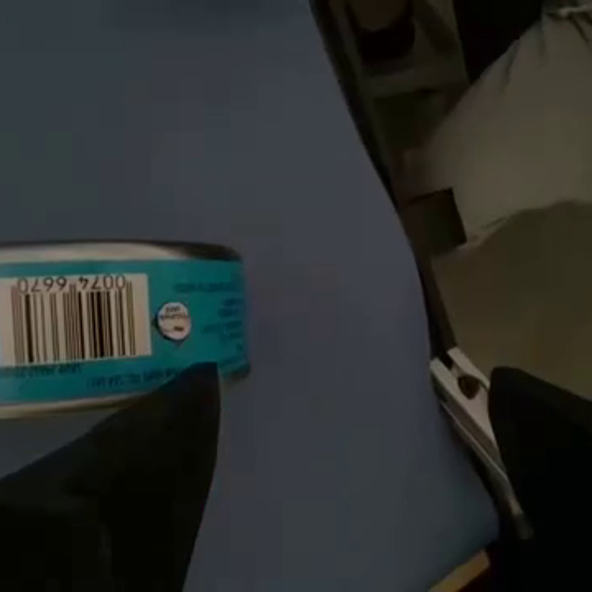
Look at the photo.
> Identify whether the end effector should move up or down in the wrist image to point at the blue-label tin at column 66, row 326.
up
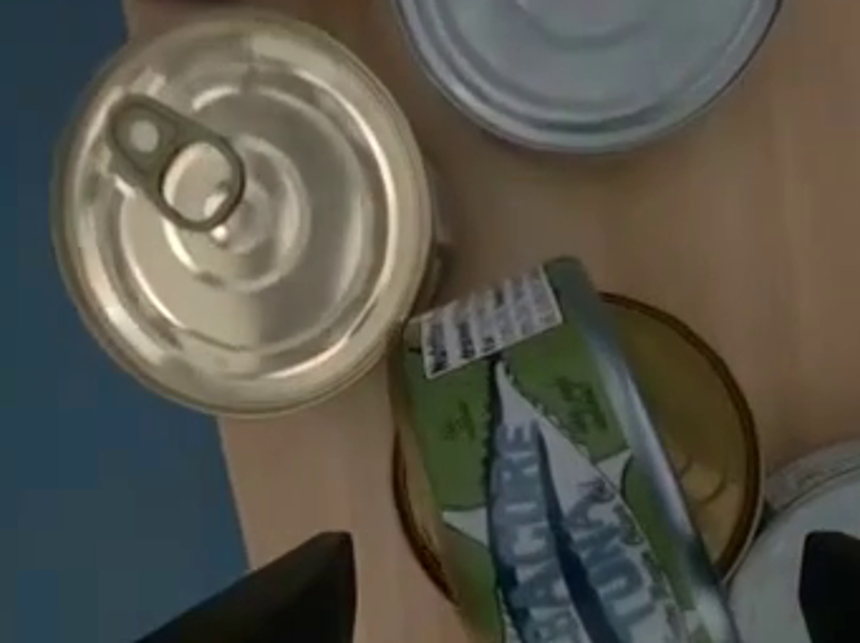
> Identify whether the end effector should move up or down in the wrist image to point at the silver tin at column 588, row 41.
up
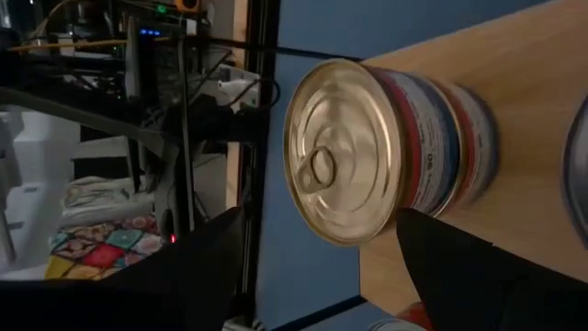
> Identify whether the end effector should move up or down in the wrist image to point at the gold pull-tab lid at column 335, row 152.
up
